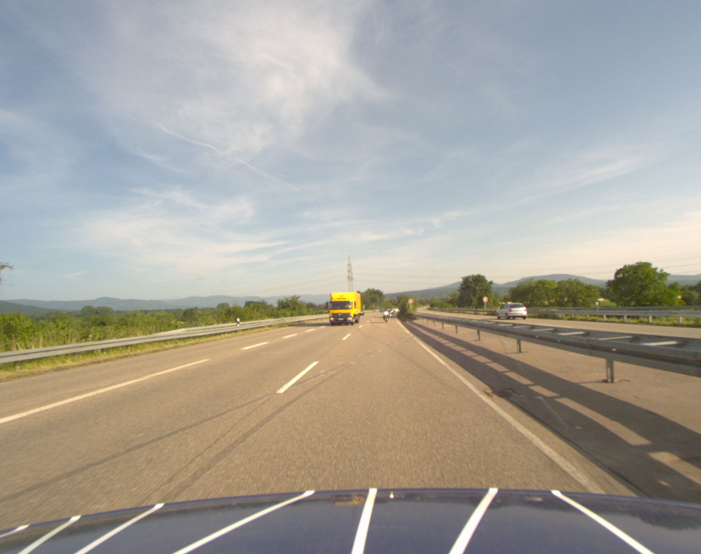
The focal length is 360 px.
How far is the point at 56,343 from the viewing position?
17.9 metres

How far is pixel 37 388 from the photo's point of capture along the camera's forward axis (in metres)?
9.30

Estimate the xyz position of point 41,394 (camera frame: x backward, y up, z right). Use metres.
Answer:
(-8.39, -2.70, -7.01)

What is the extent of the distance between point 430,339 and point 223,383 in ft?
38.5

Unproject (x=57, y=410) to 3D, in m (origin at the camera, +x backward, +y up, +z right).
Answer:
(-6.60, -2.42, -5.26)

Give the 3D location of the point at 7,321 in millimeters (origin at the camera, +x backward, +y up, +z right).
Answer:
(-18467, -2256, -16698)

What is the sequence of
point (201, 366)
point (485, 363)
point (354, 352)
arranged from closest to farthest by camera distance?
point (485, 363)
point (201, 366)
point (354, 352)

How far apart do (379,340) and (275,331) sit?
13357 millimetres

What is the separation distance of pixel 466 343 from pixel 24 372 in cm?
1518

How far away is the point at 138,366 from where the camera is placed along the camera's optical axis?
12330mm

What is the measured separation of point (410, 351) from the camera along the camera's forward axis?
13.5 meters

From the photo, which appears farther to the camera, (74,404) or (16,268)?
(16,268)

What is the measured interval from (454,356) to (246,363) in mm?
6754

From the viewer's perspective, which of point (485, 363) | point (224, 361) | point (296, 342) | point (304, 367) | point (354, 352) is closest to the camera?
point (485, 363)

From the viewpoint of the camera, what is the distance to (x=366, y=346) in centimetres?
1521

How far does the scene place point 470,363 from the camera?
9.87m

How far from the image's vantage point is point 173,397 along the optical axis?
7229 millimetres

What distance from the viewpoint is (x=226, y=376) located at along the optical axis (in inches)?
362

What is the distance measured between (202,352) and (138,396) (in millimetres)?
8618

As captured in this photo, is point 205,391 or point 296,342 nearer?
point 205,391

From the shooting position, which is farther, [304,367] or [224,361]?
[224,361]

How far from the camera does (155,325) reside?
2671cm

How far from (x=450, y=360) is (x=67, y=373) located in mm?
12409
